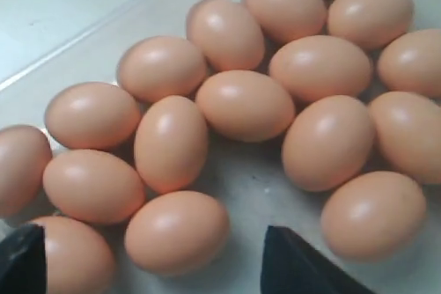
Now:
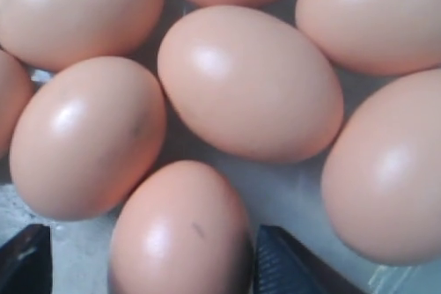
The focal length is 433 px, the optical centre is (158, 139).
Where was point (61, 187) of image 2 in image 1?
[325, 164]
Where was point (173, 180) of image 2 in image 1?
[385, 177]
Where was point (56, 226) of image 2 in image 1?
[274, 196]
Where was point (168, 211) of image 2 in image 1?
[384, 189]
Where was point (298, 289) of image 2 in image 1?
on the gripper
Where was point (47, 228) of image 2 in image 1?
on the gripper
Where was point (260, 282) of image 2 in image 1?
on the gripper
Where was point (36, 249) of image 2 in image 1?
on the gripper
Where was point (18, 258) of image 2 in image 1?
on the gripper
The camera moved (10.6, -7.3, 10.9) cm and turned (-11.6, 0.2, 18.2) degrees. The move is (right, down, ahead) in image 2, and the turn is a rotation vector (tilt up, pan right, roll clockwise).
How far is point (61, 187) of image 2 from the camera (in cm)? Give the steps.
In image 1: (325, 164)
Lens distortion: small
Corrected for the turn = (325, 164) rotated by (11.6, -0.2, -18.2) degrees = (312, 23)
Shift in x = 312 - 61 = 251 px
Pixels from centre = 312 - 158 = 154 px
Depth = (focal length * move right - pixels from centre * move ahead) / shift = (433 * 10.6 - 154 * 10.9) / 251 = (4589.8 - 1678.6) / 251 = 2911.2 / 251 = 11.6 cm
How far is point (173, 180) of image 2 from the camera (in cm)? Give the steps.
In image 1: (385, 177)
Lens distortion: small
Corrected for the turn = (385, 177) rotated by (11.6, -0.2, -18.2) degrees = (374, 16)
Shift in x = 374 - 173 = 201 px
Pixels from centre = 374 - 158 = 216 px
Depth = (focal length * move right - pixels from centre * move ahead) / shift = (433 * 10.6 - 216 * 10.9) / 201 = (4589.8 - 2354.4) / 201 = 2235.4 / 201 = 11.1 cm
